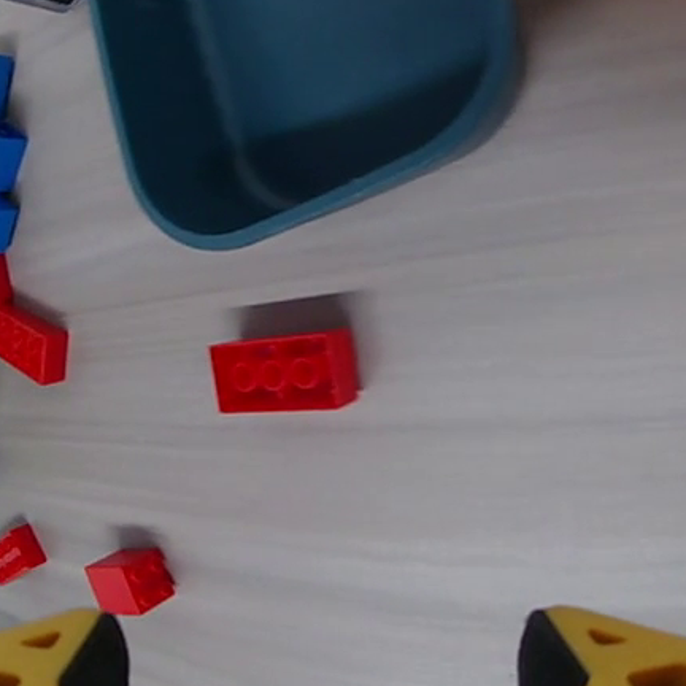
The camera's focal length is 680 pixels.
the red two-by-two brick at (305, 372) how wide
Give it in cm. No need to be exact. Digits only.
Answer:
3
